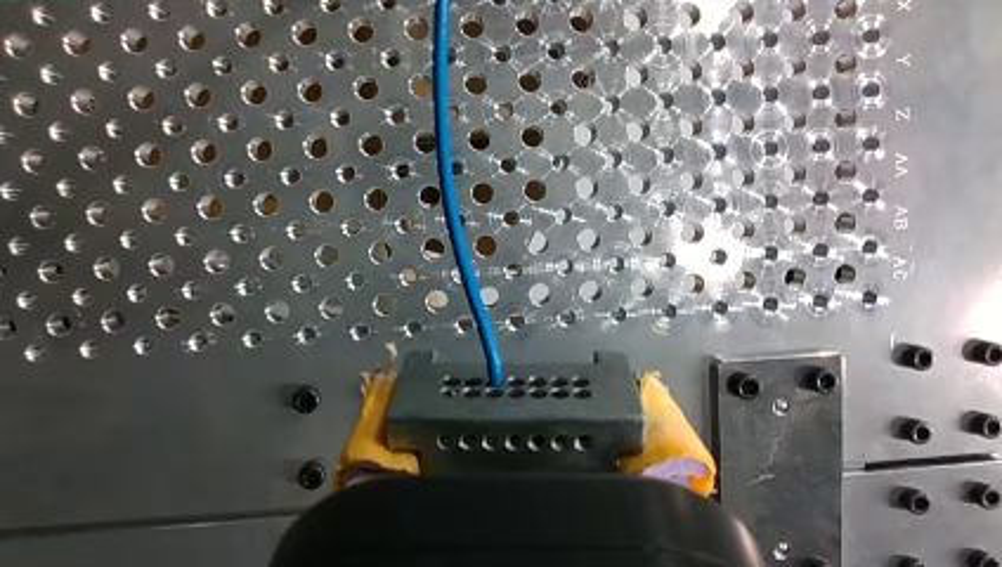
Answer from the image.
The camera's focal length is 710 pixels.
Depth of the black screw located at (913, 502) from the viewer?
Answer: 29.1cm
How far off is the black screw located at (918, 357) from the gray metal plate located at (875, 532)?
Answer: 7.5cm
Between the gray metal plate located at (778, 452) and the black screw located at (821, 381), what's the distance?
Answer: 3.3cm
